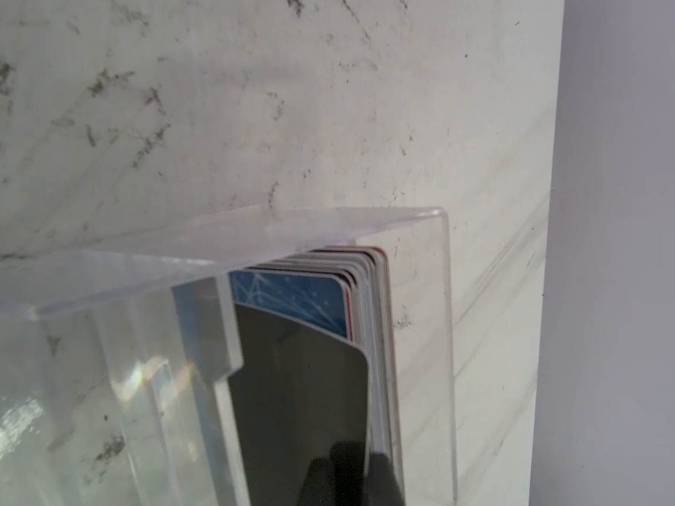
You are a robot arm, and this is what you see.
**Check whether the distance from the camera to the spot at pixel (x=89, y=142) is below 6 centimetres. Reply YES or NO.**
NO.

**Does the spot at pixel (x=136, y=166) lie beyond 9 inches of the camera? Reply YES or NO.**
NO.

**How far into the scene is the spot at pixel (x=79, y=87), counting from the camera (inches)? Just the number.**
4.2

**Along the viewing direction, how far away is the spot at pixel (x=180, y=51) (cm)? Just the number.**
12.3

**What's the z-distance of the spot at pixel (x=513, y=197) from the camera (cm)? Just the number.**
28.2

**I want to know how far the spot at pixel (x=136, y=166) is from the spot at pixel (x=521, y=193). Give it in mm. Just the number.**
261

